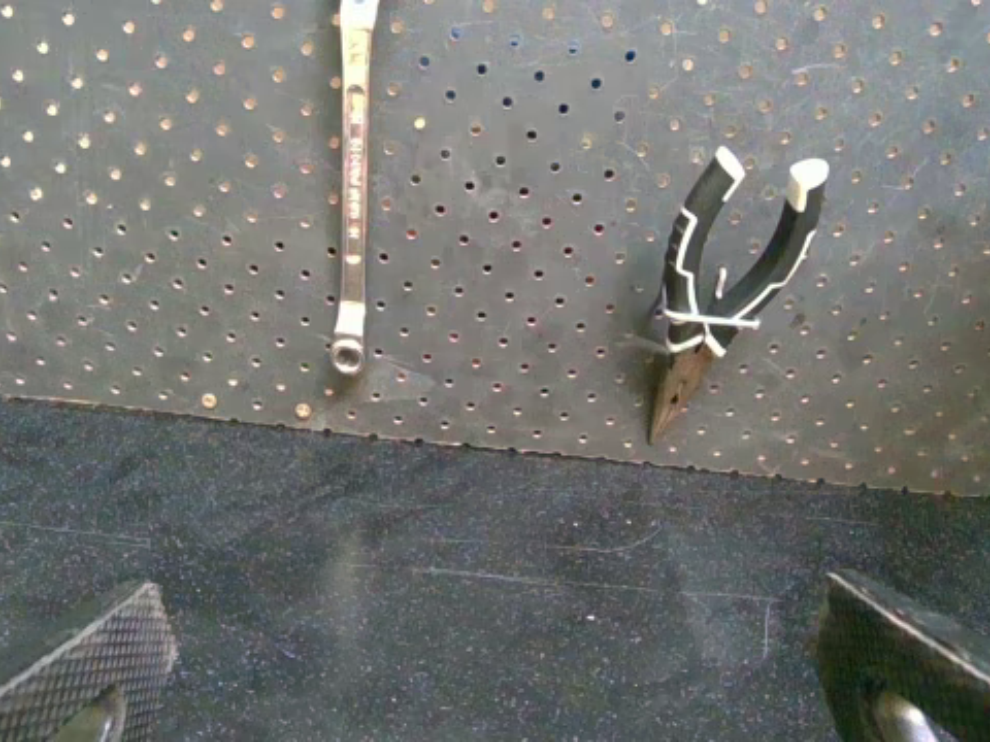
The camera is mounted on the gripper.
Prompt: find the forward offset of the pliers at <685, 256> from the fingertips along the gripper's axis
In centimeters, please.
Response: About 22.9 centimeters

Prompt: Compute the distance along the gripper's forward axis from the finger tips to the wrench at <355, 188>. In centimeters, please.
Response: About 24.2 centimeters

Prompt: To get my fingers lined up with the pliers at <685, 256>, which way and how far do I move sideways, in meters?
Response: Right by 0.081 meters

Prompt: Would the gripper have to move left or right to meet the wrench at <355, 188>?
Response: Left

